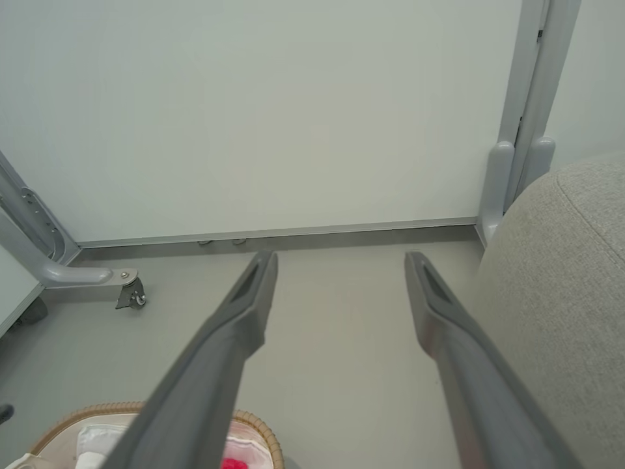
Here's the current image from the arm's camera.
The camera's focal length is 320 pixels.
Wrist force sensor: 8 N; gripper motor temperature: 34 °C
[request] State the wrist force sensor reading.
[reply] The wrist force sensor reads 8 N.
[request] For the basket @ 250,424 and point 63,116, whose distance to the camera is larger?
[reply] point 63,116
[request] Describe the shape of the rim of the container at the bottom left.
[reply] Rounded, like an oval
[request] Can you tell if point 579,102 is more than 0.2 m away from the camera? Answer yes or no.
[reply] yes
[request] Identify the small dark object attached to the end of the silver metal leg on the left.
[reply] It is a caster wheel.
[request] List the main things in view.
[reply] White panels, metal frames, caster wheel, basket, grey upholstered object, gripper fingers
